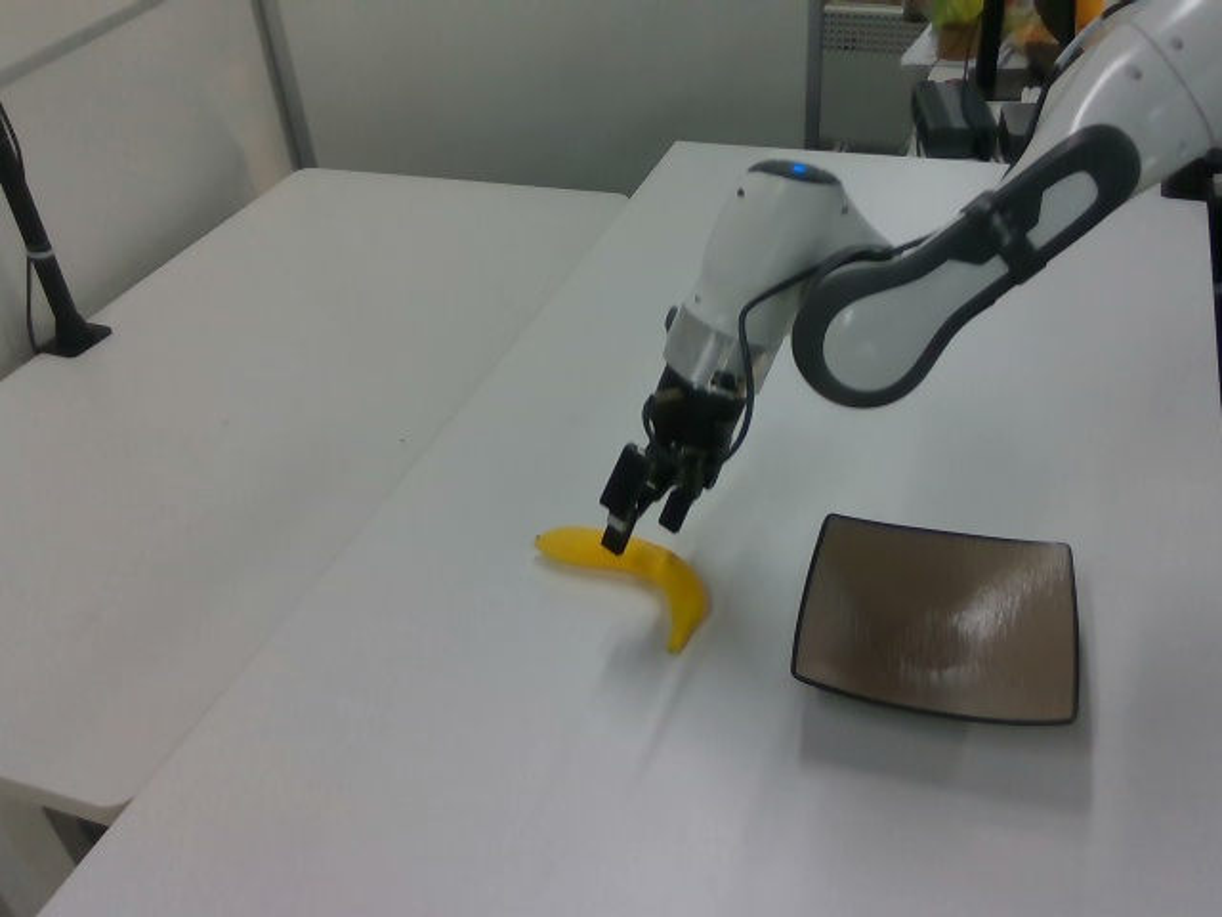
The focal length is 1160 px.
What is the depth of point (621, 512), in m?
0.955
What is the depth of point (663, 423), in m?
0.960
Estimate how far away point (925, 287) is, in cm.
80.0
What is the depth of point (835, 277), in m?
0.835
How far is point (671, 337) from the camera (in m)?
0.949
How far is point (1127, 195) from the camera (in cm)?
79.2
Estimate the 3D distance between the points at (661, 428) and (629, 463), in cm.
4.1
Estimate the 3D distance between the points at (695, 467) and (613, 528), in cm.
8.9
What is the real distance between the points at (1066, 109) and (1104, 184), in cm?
6.2
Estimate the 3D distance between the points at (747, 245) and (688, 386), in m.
0.136
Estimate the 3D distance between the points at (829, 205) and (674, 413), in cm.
20.5
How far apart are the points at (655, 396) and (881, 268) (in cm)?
23.1
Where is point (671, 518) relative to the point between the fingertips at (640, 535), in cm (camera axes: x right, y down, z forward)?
2.9, -1.4, 3.0
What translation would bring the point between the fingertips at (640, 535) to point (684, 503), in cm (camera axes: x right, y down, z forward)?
4.0, -2.8, 1.9
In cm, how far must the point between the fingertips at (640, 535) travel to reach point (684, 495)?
5.7
